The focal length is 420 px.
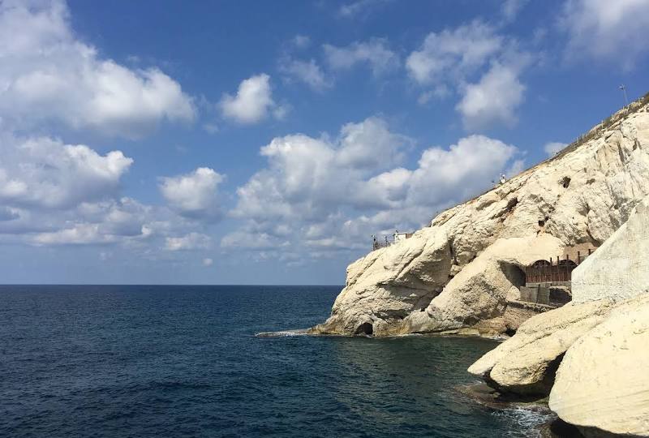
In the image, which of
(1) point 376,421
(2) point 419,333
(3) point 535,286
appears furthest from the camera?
(2) point 419,333

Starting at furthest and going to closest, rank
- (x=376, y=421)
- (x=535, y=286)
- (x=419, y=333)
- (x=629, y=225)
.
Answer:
(x=419, y=333) → (x=535, y=286) → (x=376, y=421) → (x=629, y=225)

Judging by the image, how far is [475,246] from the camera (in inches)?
2119

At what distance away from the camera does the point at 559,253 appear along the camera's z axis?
1802 inches

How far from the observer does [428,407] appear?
2638cm

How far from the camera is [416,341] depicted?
47938 mm

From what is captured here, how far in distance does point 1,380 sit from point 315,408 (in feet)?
91.6

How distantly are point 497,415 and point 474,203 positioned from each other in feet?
124

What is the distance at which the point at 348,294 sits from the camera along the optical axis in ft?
190

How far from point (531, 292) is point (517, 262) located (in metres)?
4.28

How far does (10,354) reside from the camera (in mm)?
46688

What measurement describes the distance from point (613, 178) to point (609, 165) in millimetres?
5516

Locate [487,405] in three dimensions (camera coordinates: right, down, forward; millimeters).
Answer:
(9609, 11047, 25094)

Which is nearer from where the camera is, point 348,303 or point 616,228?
point 616,228

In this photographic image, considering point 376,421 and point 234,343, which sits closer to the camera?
point 376,421

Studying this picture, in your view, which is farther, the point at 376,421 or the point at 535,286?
the point at 535,286

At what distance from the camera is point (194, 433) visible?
24.1 m

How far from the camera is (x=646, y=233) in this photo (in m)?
19.6

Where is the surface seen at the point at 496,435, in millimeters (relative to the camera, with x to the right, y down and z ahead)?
(8599, 10825, 21188)

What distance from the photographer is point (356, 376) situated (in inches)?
1377

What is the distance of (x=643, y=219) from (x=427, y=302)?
37.7 meters

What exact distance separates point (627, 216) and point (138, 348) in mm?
50896

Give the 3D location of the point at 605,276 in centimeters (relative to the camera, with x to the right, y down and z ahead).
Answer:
(1494, 304, 2258)
